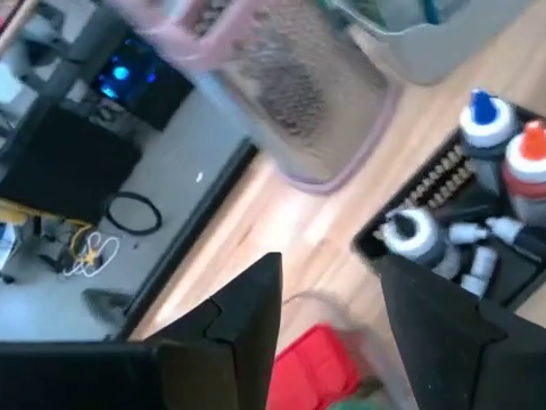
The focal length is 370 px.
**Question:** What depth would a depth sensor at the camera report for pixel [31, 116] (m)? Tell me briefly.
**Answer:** From the viewpoint of this photo, pixel [31, 116] is 2.12 m away.

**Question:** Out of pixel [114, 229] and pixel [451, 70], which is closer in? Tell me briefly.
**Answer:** Measured from the camera, the closer of pixel [114, 229] and pixel [451, 70] is pixel [451, 70].

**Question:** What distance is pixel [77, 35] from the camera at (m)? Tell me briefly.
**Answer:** Pixel [77, 35] sits 2.39 m from the camera.

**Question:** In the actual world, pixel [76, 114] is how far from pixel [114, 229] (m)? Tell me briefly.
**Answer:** From pixel [76, 114] to pixel [114, 229] it is 0.67 m.

